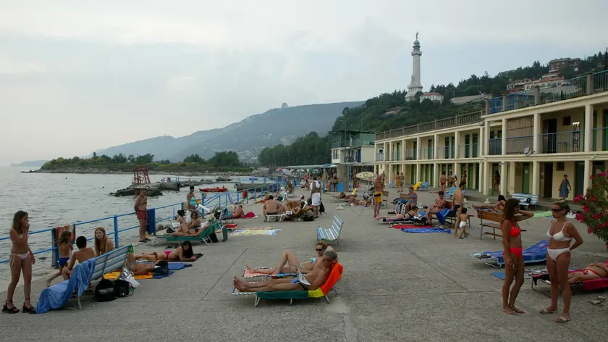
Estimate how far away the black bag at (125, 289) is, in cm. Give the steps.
Edge pixels: (114, 288), (134, 288)
Actual span ≈ 31.9 cm
Apparent span = 134 - 114 = 20 px
Focal length ≈ 400 px
Depth = focal length * actual span / apparent span = 400 * 31.9 / 20 = 638.0 cm
